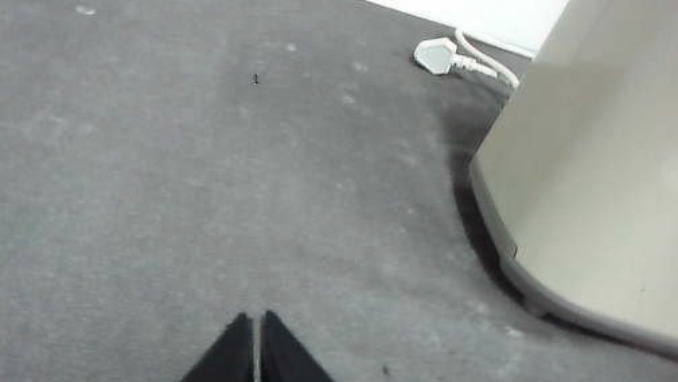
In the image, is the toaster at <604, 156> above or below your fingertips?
above
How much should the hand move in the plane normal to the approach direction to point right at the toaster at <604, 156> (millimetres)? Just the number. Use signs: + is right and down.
(+165, +21)
